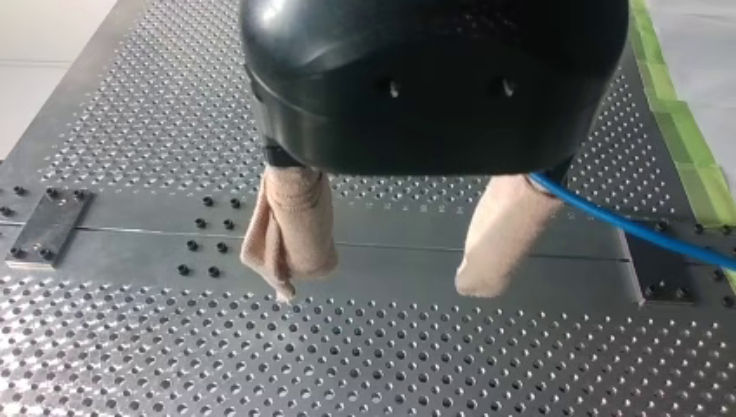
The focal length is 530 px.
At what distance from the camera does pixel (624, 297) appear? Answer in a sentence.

The distance from the camera to pixel (624, 297) is 20.1 inches.

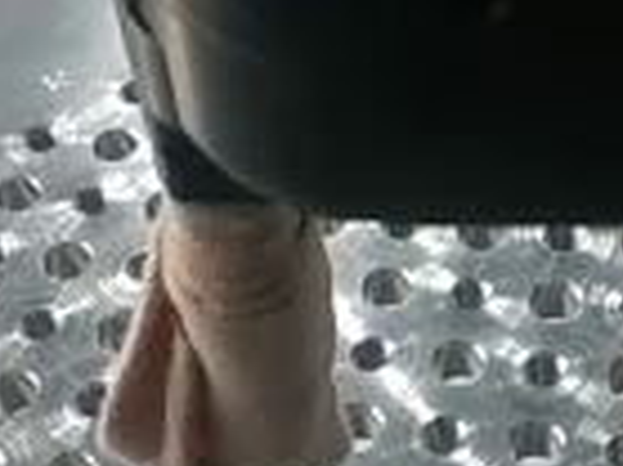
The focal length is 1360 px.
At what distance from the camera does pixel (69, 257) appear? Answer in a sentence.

The distance from the camera to pixel (69, 257) is 9.6 inches.

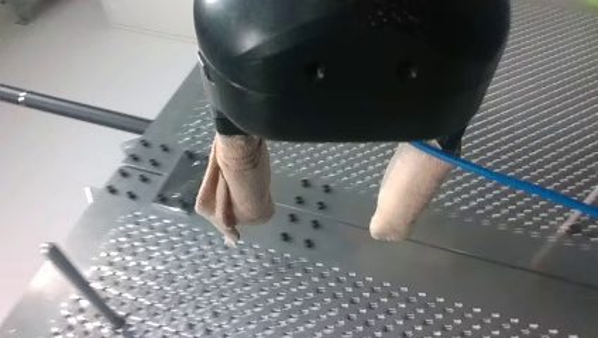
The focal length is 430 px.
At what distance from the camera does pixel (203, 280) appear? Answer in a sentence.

The distance from the camera to pixel (203, 280) is 19.4 inches.

